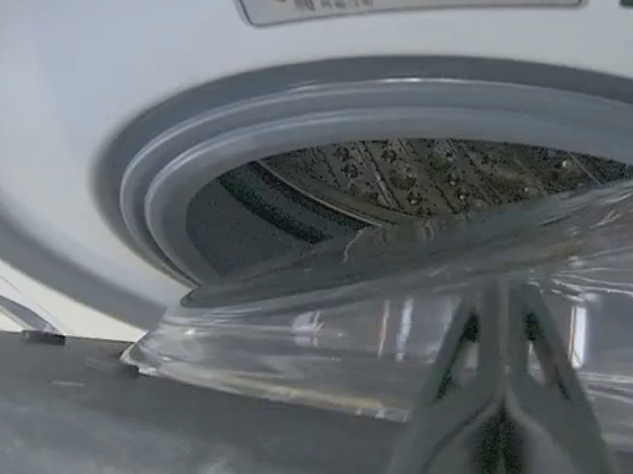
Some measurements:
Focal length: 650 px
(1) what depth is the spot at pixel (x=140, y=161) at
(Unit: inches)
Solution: 9.4 inches
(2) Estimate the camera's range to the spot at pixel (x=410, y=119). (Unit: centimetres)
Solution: 18.4 centimetres
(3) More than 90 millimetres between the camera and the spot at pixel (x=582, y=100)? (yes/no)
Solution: yes
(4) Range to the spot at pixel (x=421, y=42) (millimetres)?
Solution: 160 millimetres
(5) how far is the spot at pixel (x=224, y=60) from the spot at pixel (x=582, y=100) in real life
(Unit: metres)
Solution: 0.096 metres
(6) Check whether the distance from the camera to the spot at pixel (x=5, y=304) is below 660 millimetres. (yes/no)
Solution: yes
